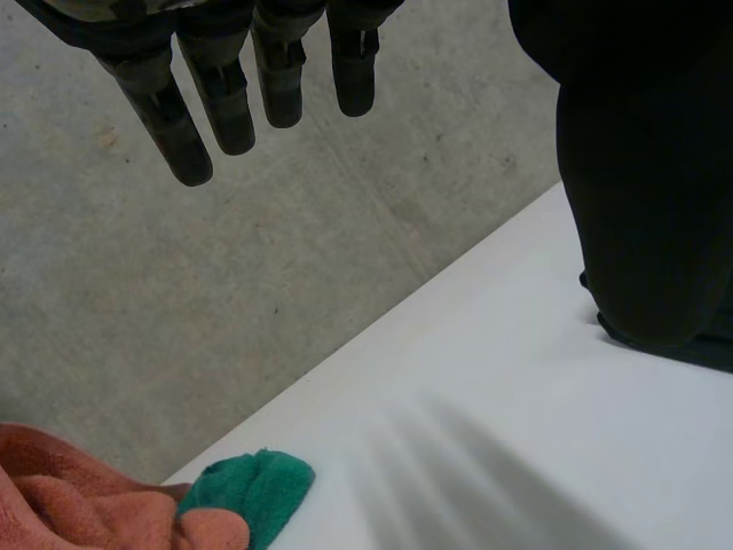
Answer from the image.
Which is at a greater distance from the camera, the green cloth at 253,487 or the surface at 462,442?
=> The green cloth at 253,487.
Find the distance between the surface at 277,259 and the camera. I need it in inches.
=> 25.0 inches.
Has the surface at 506,159 got more than 40 inches of space between it and the camera? (Y/N)
=> N.
how far away is the surface at 373,478 from the camera in this shot
I need it in inches.
=> 12.6 inches.
How far into the scene is the surface at 125,157, counting from the camera, in inches?
=> 22.9 inches.
is the surface at 329,458 more distant from the lens than the surface at 425,150
(Y/N)
=> N.
Any idea how far the green cloth at 253,487 is from the surface at 125,157, in inches?
=> 17.9 inches.
